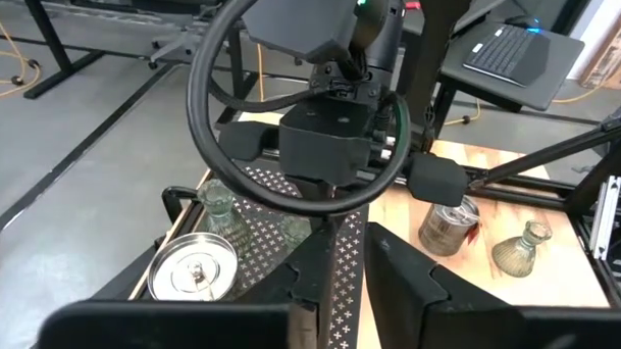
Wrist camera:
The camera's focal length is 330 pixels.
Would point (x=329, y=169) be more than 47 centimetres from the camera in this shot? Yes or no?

No

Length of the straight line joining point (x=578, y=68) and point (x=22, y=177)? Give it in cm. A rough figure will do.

426 centimetres

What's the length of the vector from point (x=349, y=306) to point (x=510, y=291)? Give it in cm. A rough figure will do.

34 centimetres

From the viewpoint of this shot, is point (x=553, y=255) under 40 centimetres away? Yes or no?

No

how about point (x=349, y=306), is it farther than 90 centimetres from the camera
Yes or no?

No

